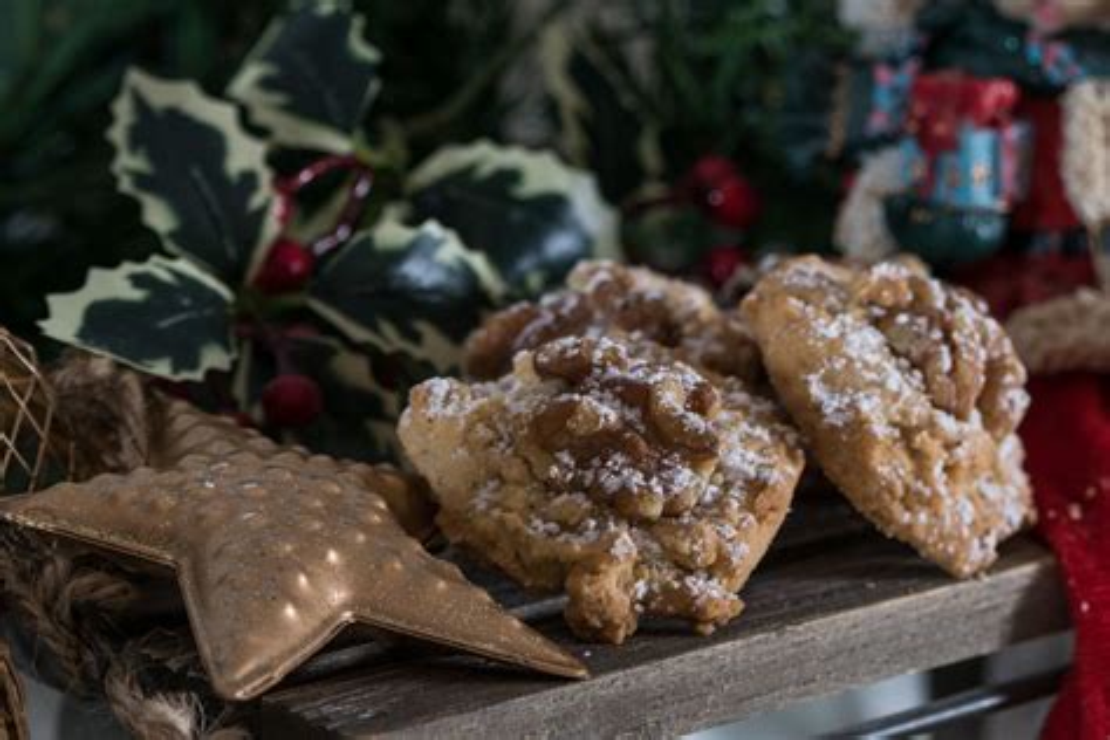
Q1. Checking: how far is the walnut cookie seen at column 610, row 478 from the variegated holly leaf seen at column 193, row 172? [millimetres] A rough figure will do. Write numbers in words.
A1. one hundred fourteen millimetres

Q2. From this photo, how wide is the variegated holly leaf seen at column 193, row 172? [millimetres] A rough figure will do. Write numbers in words.
A2. twenty-three millimetres

Q3. Camera-wise, the variegated holly leaf seen at column 193, row 172 or the red berry seen at column 722, row 193, which is closer?
A3. the variegated holly leaf

Q4. Work out how far the walnut cookie seen at column 610, row 478 is from the camera's viewpoint. [millimetres] A rough figure will do. Write numbers in words.
A4. three hundred sixty-two millimetres

Q5. the walnut cookie seen at column 610, row 478 how wide
[millimetres] A rough figure will do. Write numbers in words.
A5. fifty-seven millimetres

